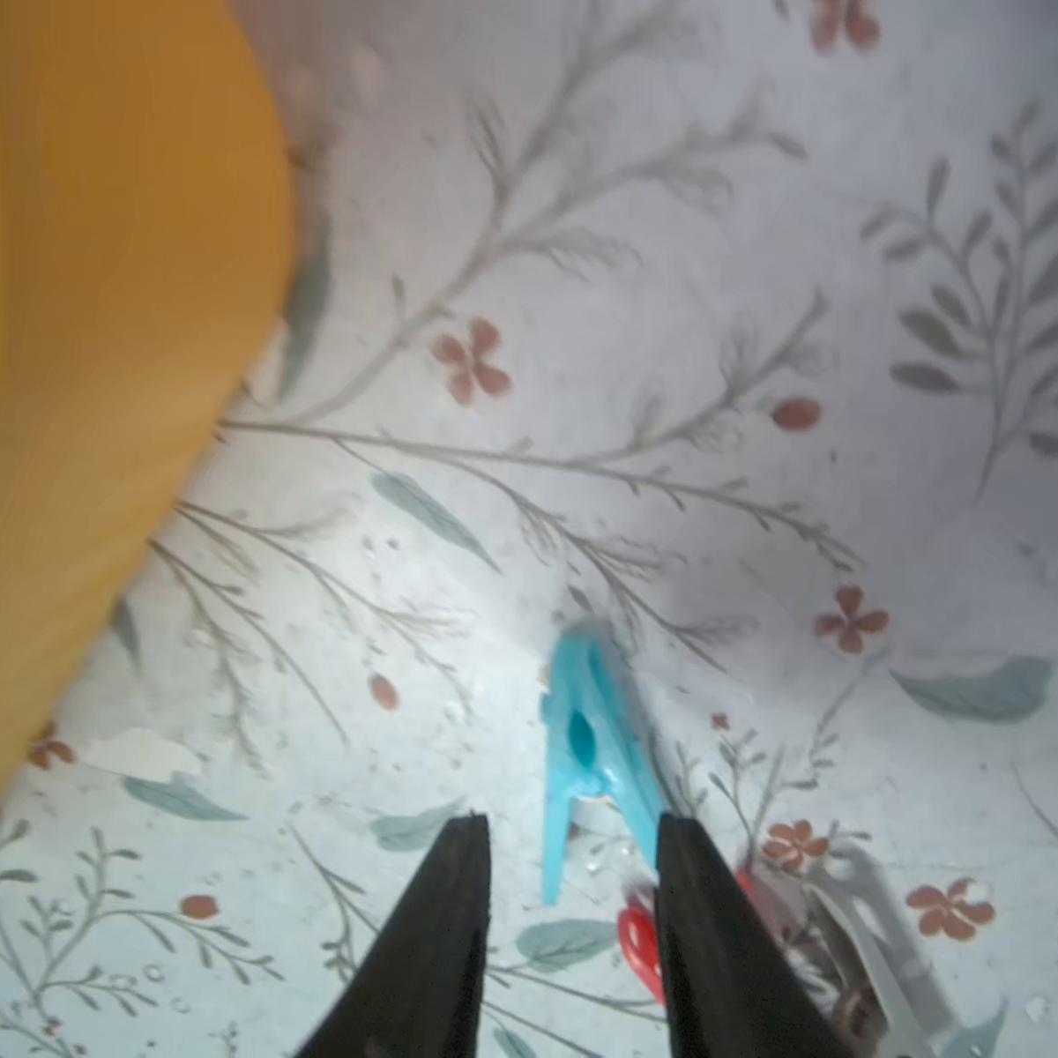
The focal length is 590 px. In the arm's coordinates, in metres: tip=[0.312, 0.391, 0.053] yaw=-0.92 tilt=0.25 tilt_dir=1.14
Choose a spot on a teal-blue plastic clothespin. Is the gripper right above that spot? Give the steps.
Teal-blue plastic clothespin: pixel (598, 762)
Going straight down, the gripper lands at: (587, 765)
Gap right in the picture ≈ 0.002 m
Gap up in the picture ≈ 0.001 m
Picture right, in the arm's axes = (cos(yaw), sin(yaw)) = (cos(-0.92), sin(-0.92)) = (0.606, -0.796)
Picture up, in the arm's axes = (-sin(yaw), cos(yaw)) = (0.796, 0.606)
Move = gap right × picture right + gap up × picture up = 0.002 × (0.606, -0.796) + 0.001 × (0.796, 0.606) = (0.002, -0.001) m
New position = tip + move = (0.312, 0.391) + (0.002, -0.001) = (0.314, 0.390) m
Length of the move = √(0.002² + (-0.001)²) = 0.002 m
Lined up (within 0.02 m)? 0.002 < 0.02, so yes
